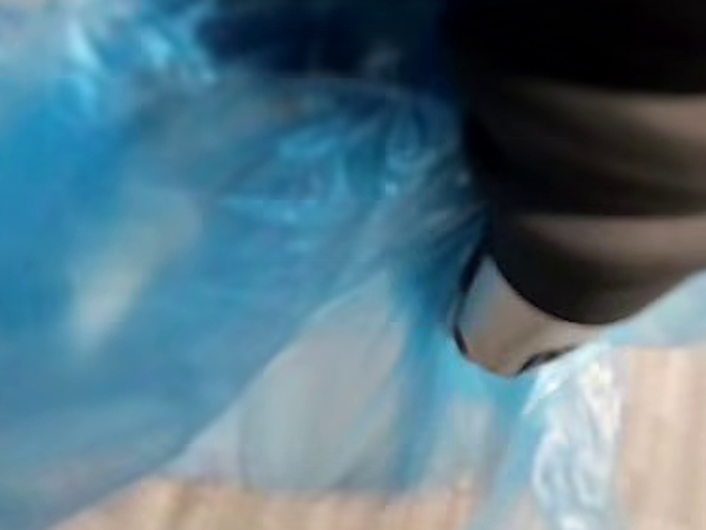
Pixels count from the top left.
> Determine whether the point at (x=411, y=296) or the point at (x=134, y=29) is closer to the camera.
the point at (x=134, y=29)
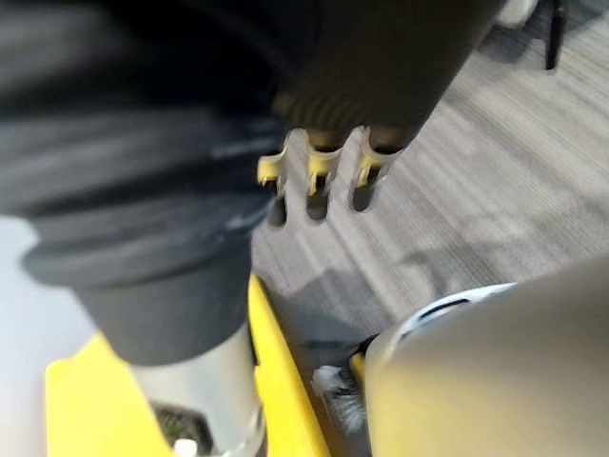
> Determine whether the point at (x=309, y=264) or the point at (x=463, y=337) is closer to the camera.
the point at (x=463, y=337)
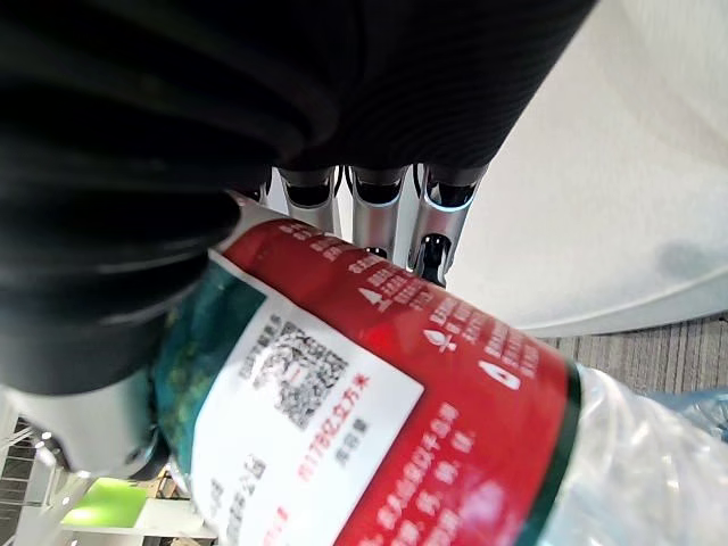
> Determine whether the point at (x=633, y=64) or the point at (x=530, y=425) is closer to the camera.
the point at (x=530, y=425)
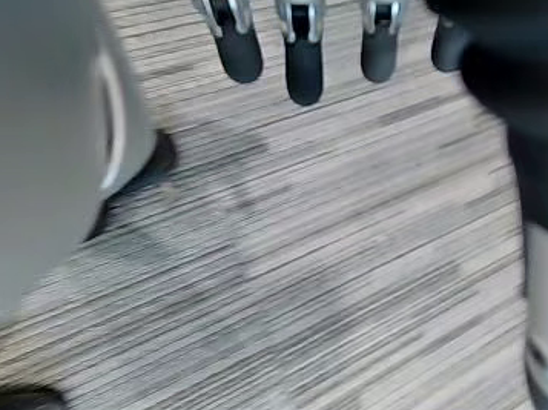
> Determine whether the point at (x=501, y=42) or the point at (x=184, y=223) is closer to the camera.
the point at (x=501, y=42)
